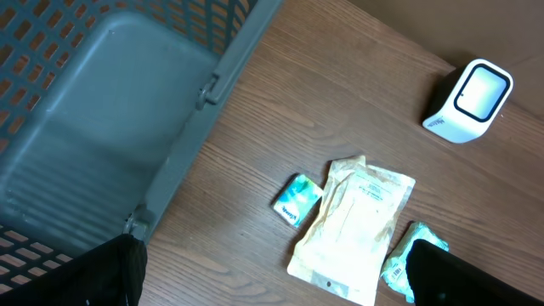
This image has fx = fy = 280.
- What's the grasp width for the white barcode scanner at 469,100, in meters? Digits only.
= 0.087
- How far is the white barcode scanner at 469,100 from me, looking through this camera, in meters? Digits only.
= 0.461
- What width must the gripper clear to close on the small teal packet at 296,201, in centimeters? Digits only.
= 7.4
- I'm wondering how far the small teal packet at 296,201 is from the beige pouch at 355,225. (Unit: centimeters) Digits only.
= 10.3
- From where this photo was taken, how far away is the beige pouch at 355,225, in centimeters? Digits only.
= 44.0
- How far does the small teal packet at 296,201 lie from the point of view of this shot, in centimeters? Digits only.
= 43.7
